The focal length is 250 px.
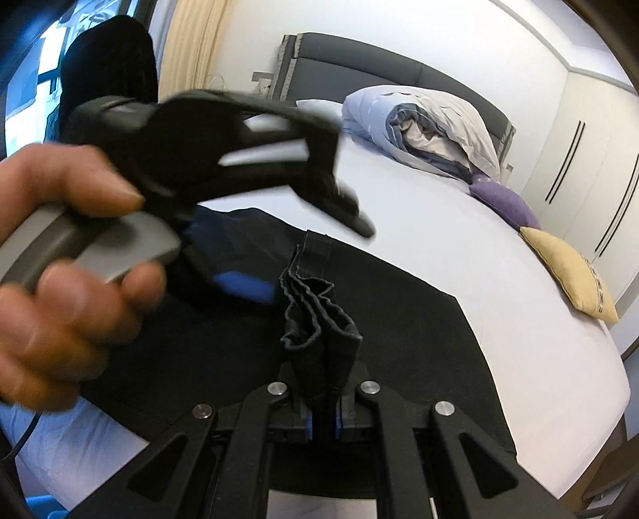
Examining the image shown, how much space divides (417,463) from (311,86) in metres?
2.119

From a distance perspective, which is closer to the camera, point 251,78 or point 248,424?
point 248,424

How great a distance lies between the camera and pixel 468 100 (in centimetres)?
135.9

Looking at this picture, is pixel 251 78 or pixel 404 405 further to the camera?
pixel 251 78

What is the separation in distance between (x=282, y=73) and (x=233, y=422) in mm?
2186

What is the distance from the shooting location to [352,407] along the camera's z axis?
0.264 ft

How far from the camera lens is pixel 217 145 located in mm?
88

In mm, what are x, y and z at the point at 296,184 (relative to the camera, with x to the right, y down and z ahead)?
(-11, -44, 107)

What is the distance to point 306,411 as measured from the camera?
0.079 metres

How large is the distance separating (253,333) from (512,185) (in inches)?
120.08

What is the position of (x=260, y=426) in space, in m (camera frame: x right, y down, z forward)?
(-0.018, 0.045, 0.065)

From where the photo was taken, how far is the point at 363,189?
20.55 inches

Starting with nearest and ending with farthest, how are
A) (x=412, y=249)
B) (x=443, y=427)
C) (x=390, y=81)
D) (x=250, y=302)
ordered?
(x=443, y=427) → (x=250, y=302) → (x=412, y=249) → (x=390, y=81)

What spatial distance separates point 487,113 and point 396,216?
209.7cm

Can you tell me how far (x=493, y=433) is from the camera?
0.142m

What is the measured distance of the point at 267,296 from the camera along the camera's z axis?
17.6cm

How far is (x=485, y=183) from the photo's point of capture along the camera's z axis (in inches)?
33.70

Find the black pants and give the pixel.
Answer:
(399, 339)

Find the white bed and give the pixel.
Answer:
(459, 256)
